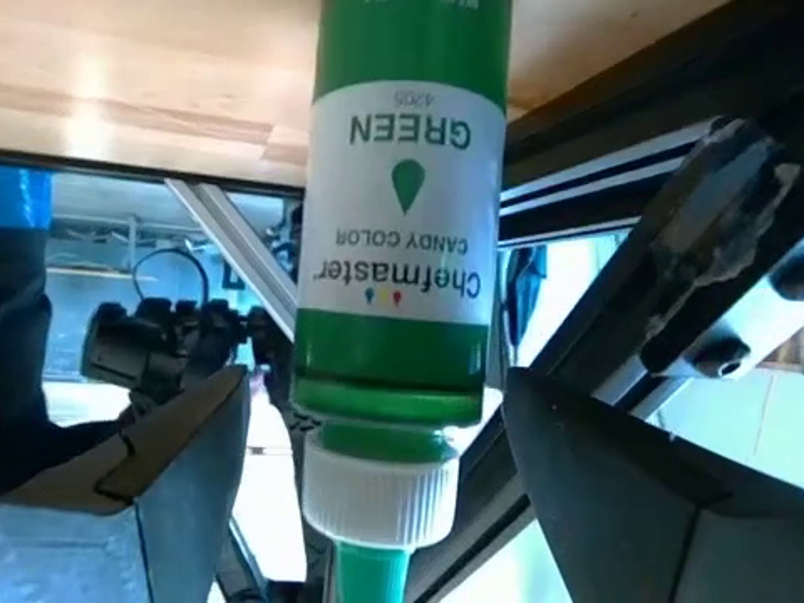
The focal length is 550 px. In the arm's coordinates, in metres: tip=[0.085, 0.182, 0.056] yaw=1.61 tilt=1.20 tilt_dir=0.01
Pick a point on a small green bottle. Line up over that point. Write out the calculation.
Small green bottle: at (397, 258)
Going straight down, the gripper lands at: (416, 24)
Offset right in the picture ≈ -0.003 m
Offset up in the picture ≈ 0.025 m, ignoring height (the point only appears below the landing spot because of the viewpoint)
Picture right, in the arm's axes = (cos(yaw), sin(yaw)) = (cos(1.61), sin(1.61)) = (-0.039, 0.999)
Picture up, in the arm's axes = (-sin(yaw), cos(yaw)) = (-0.999, -0.039)
Move = offset right × picture right + offset up × picture up = -0.003 × (-0.039, 0.999) + 0.025 × (-0.999, -0.039) = (-0.025, -0.004) m
Target = tip + move = (0.085, 0.182) + (-0.025, -0.004) = (0.060, 0.178) m
Distance to move = √((-0.025)² + (-0.004)²) = 0.025 m
Already lined up (within 0.02 m)? 0.025 ≥ 0.02, so no
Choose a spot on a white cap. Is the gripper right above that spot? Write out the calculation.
White cap: at (379, 503)
Going straight down, the gripper lands at: (416, 24)
Offset right in the picture ≈ -0.002 m
Offset up in the picture ≈ 0.022 m, ignoring height (the point only appears below the landing spot because of the viewpoint)
Picture right, in the arm's axes = (cos(yaw), sin(yaw)) = (cos(1.61), sin(1.61)) = (-0.039, 0.999)
Picture up, in the arm's axes = (-sin(yaw), cos(yaw)) = (-0.999, -0.039)
Move = offset right × picture right + offset up × picture up = -0.002 × (-0.039, 0.999) + 0.022 × (-0.999, -0.039) = (-0.022, -0.003) m
Target = tip + move = (0.085, 0.182) + (-0.022, -0.003) = (0.063, 0.179) m
Distance to move = √((-0.022)² + (-0.003)²) = 0.022 m
Lined up (within 0.02 m)? 0.022 ≥ 0.02, so no
